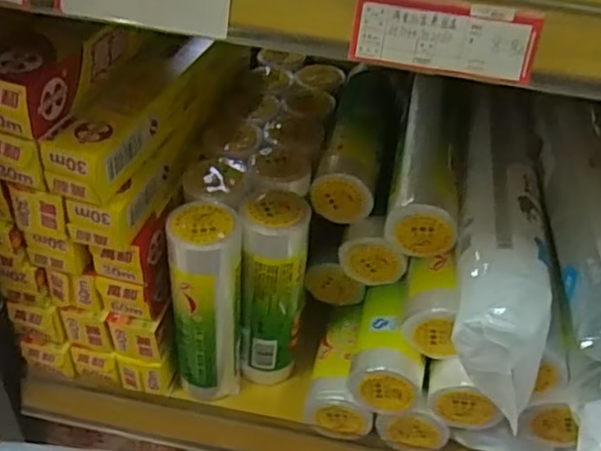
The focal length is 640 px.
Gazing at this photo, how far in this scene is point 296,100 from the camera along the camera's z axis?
0.660 metres

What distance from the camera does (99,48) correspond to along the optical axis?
1.656 ft

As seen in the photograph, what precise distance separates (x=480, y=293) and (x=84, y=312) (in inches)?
13.48

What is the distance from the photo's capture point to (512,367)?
42.8 centimetres

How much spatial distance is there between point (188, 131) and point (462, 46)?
314mm

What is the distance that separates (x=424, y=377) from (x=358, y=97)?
293 mm

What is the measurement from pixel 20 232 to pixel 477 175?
0.386 m

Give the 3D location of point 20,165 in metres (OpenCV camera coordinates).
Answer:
(-0.203, -0.044, 0.467)

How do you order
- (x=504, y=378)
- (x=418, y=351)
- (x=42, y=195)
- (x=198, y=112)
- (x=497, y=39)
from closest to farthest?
1. (x=497, y=39)
2. (x=504, y=378)
3. (x=42, y=195)
4. (x=418, y=351)
5. (x=198, y=112)

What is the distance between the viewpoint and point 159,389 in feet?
2.028

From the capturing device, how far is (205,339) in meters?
0.556

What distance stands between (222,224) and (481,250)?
0.201 metres

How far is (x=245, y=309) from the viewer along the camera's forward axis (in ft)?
1.886

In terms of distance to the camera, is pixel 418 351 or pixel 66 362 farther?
pixel 66 362

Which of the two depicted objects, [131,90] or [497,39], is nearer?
[497,39]

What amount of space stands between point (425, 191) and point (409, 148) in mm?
60

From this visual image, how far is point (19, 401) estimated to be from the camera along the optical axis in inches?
24.91

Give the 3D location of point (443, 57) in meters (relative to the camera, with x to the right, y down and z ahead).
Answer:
(0.074, -0.086, 0.331)

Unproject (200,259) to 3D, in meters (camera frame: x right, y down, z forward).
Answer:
(-0.079, 0.027, 0.508)

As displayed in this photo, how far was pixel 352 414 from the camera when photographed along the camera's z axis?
1.867ft

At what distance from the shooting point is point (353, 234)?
0.584 metres

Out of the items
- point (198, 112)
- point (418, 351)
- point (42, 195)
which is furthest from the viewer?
point (198, 112)

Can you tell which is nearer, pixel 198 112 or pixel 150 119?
pixel 150 119
